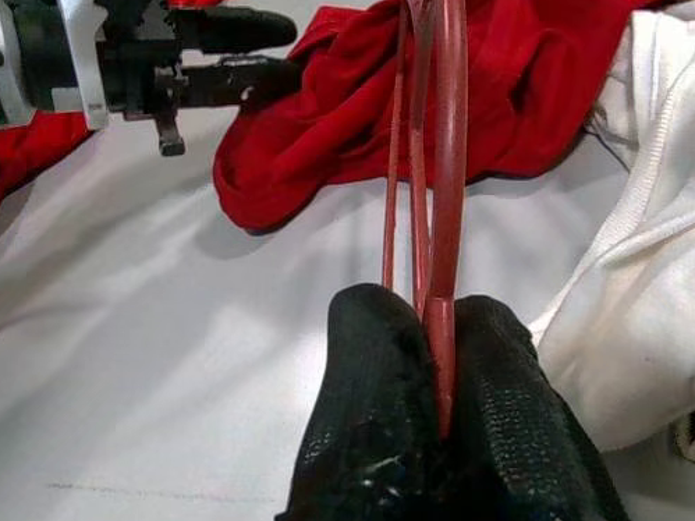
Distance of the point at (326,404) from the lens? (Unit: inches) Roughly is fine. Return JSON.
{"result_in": 3}
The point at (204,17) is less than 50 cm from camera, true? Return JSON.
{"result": true}
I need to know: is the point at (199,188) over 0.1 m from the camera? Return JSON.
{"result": true}
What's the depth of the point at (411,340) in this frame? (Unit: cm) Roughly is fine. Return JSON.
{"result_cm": 7}
